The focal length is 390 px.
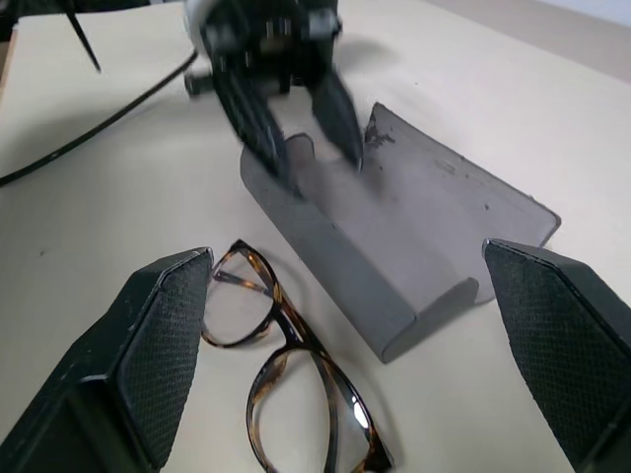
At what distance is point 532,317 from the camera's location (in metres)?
0.08

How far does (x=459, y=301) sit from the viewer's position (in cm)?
18.7

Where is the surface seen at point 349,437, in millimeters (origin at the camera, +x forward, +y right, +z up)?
(155, 15, -81)

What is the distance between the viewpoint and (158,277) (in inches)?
2.88

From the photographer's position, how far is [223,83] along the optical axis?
21.0cm

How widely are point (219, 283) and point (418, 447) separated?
12.4 centimetres

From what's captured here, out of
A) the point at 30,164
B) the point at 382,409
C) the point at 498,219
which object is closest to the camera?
the point at 382,409

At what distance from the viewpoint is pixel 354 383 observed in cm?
17.1

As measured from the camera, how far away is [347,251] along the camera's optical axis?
19.2 centimetres

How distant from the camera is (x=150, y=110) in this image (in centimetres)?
34.4

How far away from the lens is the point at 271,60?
21.4 cm

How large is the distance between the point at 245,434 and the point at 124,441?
4.20 inches

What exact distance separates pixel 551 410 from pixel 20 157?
362 mm

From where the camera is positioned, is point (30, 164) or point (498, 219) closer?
point (498, 219)

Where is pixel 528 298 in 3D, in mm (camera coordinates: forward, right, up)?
(82, 46, -13)

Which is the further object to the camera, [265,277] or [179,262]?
[265,277]

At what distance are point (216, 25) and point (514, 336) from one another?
0.19 metres

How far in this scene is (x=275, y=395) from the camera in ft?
0.55

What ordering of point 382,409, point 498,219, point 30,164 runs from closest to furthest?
point 382,409 < point 498,219 < point 30,164

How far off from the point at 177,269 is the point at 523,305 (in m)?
0.07

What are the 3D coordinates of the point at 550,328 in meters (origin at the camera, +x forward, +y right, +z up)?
(0.074, 0.046, -0.018)

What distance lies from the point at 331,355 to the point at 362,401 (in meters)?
0.03

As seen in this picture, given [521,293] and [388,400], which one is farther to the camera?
[388,400]
